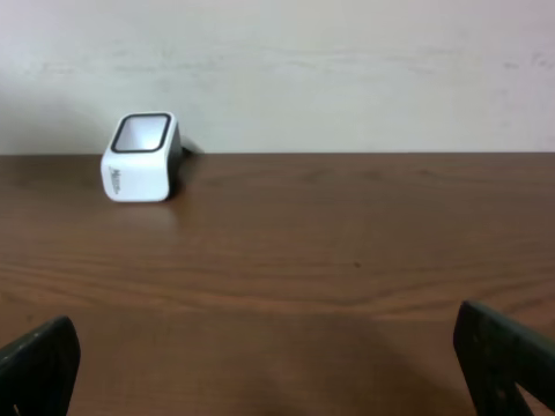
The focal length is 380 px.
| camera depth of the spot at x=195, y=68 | 53.9 cm |
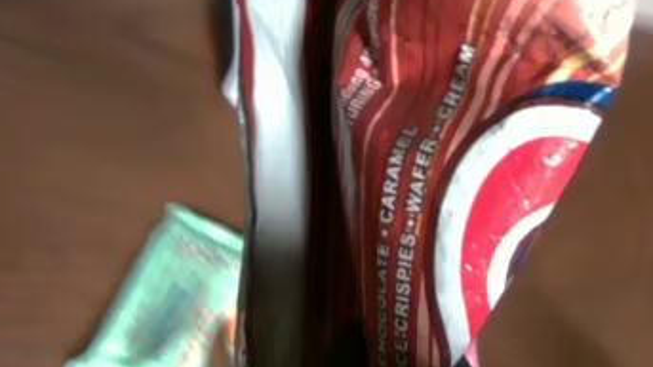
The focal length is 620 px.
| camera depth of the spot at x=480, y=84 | 8.1 cm |
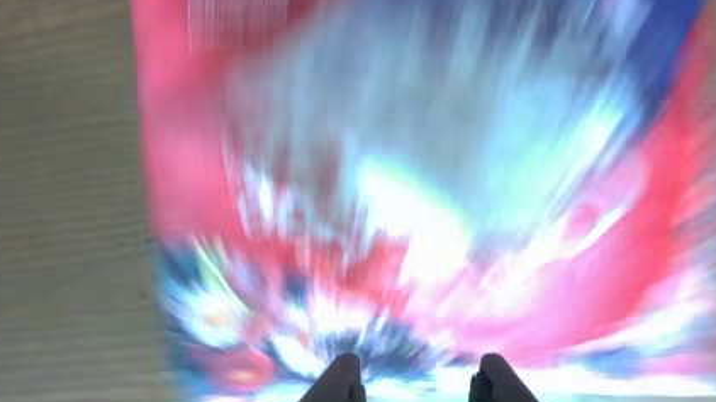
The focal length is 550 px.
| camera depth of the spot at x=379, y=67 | 17.6 cm |
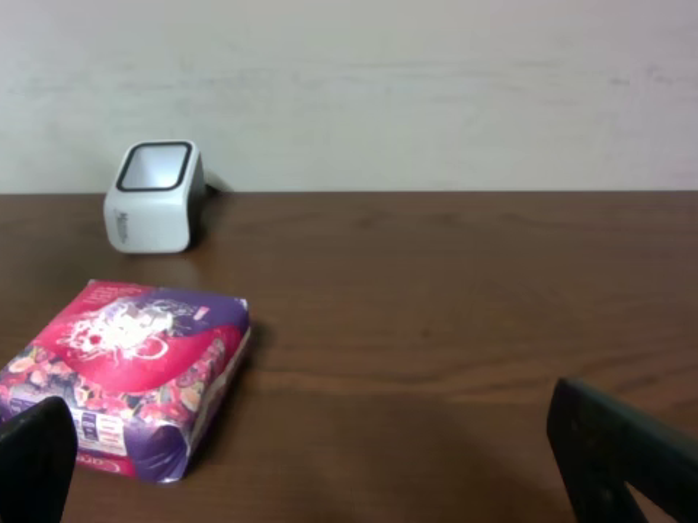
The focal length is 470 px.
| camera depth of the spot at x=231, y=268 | 45.1 cm |
